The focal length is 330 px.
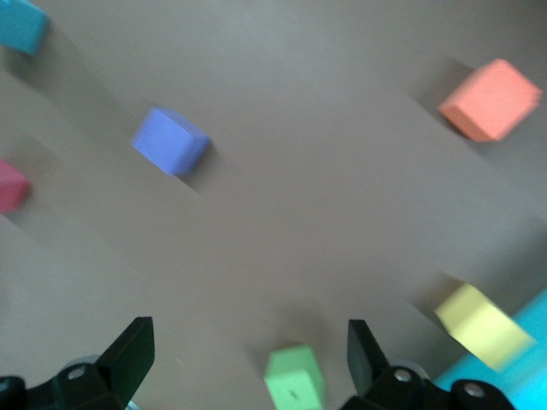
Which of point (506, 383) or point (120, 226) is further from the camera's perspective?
point (120, 226)

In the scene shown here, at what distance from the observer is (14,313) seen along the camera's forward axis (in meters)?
0.574

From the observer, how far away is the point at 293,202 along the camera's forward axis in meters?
0.460

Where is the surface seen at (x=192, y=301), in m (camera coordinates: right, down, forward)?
(-0.129, 0.149, 0.513)

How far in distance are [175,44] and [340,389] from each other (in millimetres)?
554

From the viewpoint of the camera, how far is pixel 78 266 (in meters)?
0.537

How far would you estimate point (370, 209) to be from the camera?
1.458ft

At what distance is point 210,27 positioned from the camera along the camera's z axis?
1.441 ft

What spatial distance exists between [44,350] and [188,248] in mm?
344

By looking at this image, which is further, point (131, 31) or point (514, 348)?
point (131, 31)

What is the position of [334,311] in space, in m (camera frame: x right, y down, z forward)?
(0.085, 0.152, 0.477)

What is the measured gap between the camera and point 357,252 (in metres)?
0.457

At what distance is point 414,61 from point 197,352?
20.55 inches

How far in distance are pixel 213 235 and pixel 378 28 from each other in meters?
0.352

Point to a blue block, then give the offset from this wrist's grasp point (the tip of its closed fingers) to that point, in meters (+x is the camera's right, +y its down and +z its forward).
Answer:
(20, 23), offset (-0.337, -0.309, 0.284)

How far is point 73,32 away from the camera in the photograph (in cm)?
47.4

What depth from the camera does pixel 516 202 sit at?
0.413m

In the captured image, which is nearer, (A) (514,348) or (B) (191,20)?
(A) (514,348)

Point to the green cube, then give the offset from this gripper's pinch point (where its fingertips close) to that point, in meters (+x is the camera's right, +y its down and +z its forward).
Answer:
(294, 377), offset (0.036, 0.168, 0.275)
